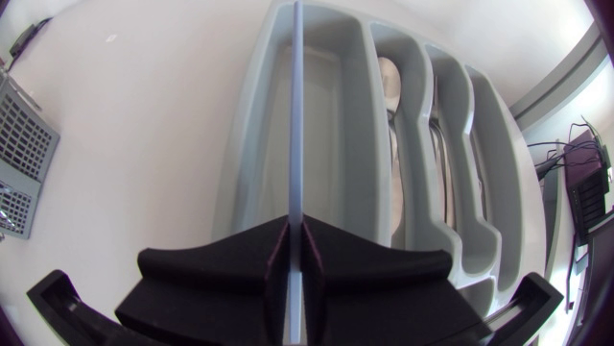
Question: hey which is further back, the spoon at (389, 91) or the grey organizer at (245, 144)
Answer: The spoon

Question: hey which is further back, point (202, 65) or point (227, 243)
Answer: Point (202, 65)

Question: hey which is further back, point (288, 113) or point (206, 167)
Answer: Point (288, 113)

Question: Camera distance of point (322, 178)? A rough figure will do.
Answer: 16 centimeters

